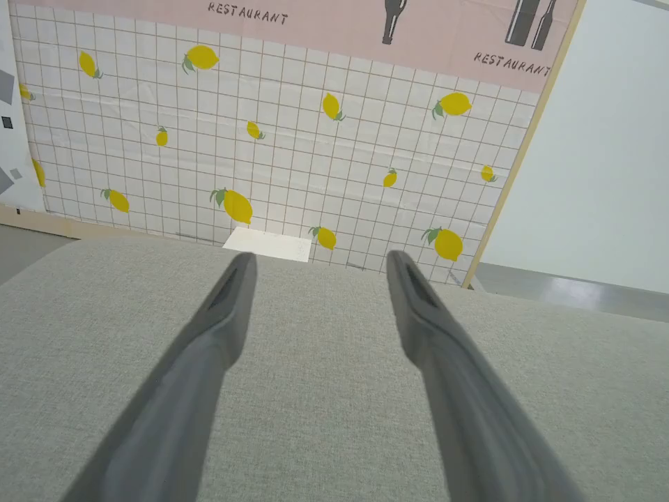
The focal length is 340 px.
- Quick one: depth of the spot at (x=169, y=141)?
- It's about 32.6in away.
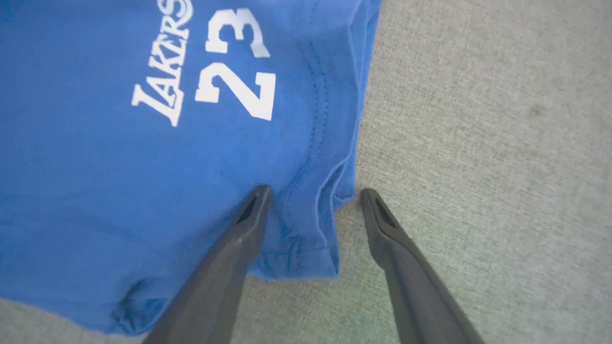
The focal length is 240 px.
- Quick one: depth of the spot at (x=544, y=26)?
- It's about 4.7in away.
